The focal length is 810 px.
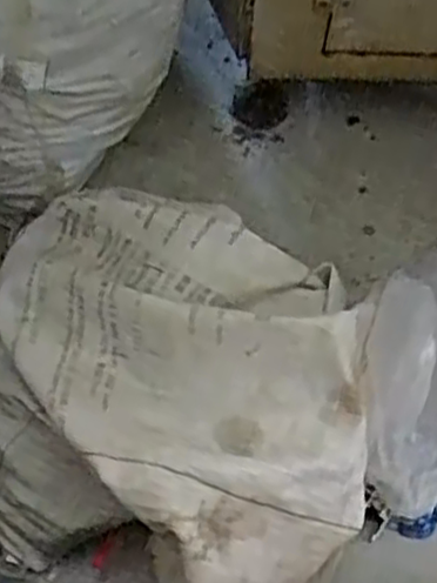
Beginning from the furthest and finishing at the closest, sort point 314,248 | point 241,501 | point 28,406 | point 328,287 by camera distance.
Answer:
point 314,248
point 328,287
point 28,406
point 241,501

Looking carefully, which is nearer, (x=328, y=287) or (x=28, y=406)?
(x=28, y=406)

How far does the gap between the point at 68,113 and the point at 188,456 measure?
506 millimetres

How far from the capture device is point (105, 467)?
84.0 centimetres

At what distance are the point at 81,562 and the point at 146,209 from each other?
0.471 m

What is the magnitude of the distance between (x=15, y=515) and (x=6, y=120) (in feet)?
1.707

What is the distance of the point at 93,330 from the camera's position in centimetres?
99.6

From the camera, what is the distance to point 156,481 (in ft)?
2.745

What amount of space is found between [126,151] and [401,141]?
17.95 inches

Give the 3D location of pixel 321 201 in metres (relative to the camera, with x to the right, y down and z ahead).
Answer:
(0.162, -0.142, 1.310)

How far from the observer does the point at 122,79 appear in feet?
3.504

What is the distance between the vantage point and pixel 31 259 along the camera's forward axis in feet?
3.507

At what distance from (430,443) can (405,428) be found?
10.0cm

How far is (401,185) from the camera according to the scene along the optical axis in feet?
4.279

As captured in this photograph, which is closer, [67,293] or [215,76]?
[67,293]

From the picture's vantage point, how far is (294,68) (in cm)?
123.1

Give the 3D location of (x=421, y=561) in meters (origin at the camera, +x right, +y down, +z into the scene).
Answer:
(0.266, 0.357, 1.079)

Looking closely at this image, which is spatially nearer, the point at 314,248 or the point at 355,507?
the point at 355,507

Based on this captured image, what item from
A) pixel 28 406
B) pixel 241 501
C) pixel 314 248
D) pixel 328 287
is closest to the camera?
pixel 241 501

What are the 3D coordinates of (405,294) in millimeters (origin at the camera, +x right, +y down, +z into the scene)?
(235, 5, 1038)

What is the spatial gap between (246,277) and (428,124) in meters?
0.509

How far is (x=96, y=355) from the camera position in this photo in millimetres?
984

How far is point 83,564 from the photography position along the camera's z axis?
1054 mm
